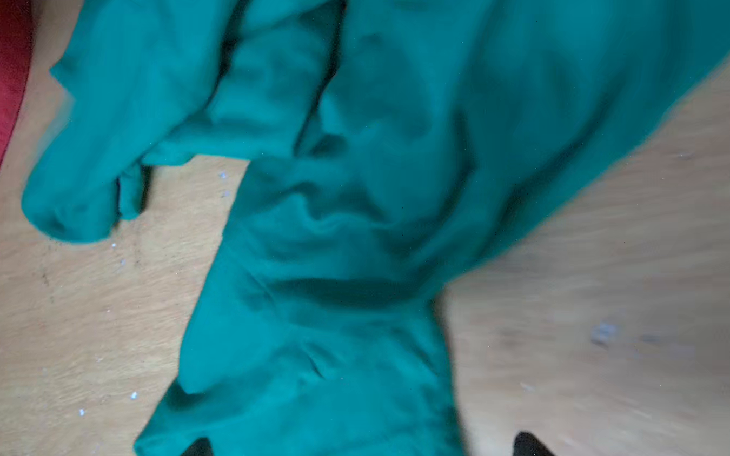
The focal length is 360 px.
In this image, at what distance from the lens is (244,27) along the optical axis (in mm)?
185

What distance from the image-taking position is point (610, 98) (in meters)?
0.145

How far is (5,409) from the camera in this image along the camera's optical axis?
0.781 feet

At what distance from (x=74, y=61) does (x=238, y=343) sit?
0.218m

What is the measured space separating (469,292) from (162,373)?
172mm

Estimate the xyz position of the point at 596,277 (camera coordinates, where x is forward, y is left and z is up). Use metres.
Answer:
(0.137, -0.085, -0.018)

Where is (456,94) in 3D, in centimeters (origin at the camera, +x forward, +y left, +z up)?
(16.1, -3.9, 5.3)

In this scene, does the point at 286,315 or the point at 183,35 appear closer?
the point at 286,315

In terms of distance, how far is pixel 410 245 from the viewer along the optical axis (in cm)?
15.7

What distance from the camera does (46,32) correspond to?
28.5cm

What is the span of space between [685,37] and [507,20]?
0.207ft

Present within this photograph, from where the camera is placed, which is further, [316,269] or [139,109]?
[139,109]

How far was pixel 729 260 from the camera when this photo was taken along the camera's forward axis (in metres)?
0.126

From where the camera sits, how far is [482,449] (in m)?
0.139

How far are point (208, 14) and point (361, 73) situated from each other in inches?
3.04

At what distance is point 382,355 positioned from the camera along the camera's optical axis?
0.156 m

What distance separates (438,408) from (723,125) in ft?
0.460

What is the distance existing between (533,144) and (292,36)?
0.400 ft

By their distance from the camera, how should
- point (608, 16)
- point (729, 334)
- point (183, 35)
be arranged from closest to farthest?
point (729, 334) < point (608, 16) < point (183, 35)

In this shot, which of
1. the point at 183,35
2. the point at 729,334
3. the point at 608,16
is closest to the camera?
the point at 729,334

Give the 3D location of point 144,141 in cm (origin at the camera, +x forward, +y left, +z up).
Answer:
(19.8, 12.2, 4.4)

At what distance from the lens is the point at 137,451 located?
0.184 meters

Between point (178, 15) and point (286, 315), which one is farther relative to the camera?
point (178, 15)
